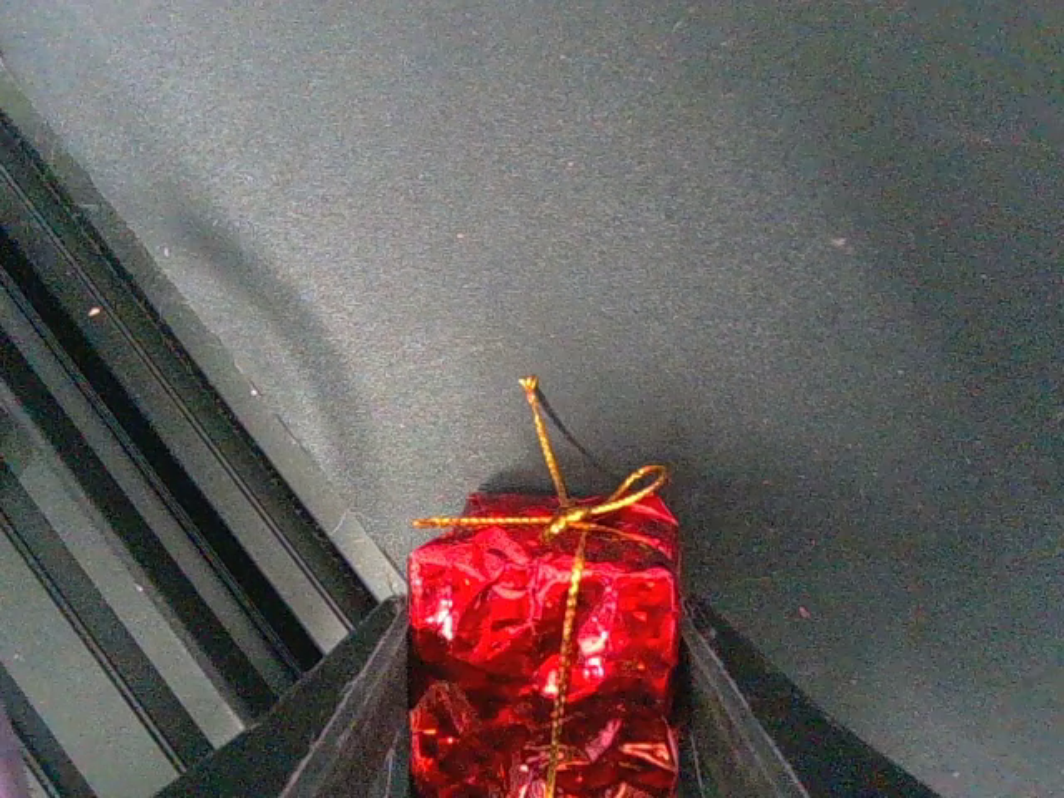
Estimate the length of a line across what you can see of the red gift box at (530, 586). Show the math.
Actual size ~ 3.4 cm
Edges: (408, 586), (677, 586)
Size in the image = 677 - 408 = 269 px
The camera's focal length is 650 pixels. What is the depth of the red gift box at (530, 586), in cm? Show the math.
Distance = focal length * actual size / size in the image = 650 * 3.4 / 269 = 8.2 cm
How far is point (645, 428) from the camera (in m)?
0.10
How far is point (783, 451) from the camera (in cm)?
10.1
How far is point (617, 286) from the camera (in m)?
0.10
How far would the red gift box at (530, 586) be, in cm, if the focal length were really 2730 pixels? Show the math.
Distance = focal length * actual size / size in the image = 2730 * 3.4 / 269 = 34.5 cm
